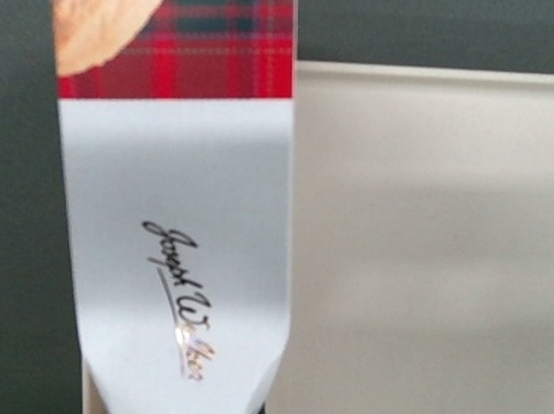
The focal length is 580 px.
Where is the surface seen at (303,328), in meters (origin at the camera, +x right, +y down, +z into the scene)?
(0.009, 0.045, 0.216)

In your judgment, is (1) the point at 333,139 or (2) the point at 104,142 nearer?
(2) the point at 104,142

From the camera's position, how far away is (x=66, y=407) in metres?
0.216

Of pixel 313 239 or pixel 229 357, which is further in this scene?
pixel 313 239

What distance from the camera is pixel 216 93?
9.6cm

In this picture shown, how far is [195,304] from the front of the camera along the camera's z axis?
104 mm

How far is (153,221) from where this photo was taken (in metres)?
0.101

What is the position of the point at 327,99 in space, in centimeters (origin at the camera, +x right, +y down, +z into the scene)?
(1.7, -3.7, 20.3)

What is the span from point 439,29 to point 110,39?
14.3 cm

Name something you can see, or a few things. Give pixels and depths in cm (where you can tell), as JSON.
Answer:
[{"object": "red cookie box", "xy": [181, 269], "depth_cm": 10.3}, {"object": "tray", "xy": [502, 281]}]

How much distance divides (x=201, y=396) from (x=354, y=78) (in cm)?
13.2

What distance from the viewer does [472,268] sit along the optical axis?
0.724 ft

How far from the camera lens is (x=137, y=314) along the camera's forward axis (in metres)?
0.104

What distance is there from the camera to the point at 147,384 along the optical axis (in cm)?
10.5

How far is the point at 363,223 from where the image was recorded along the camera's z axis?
0.694 ft

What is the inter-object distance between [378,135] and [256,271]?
0.116 m
